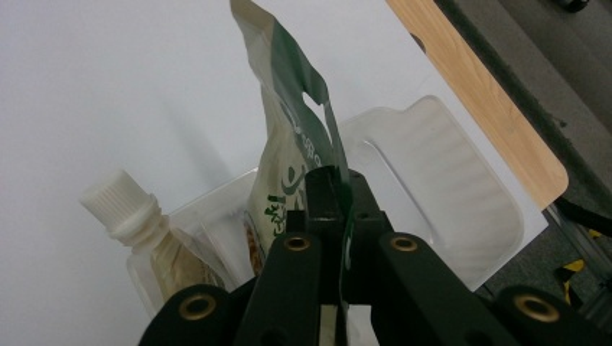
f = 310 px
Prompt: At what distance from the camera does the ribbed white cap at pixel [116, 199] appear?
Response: Around 10.3cm.

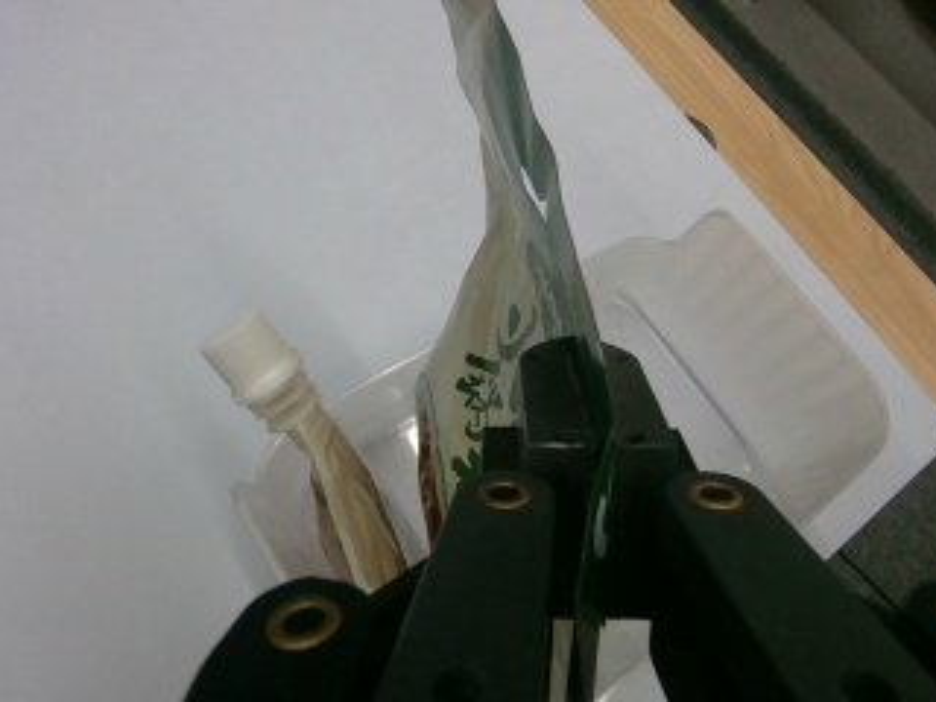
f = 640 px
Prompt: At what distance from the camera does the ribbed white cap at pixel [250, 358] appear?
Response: Around 14.8cm.

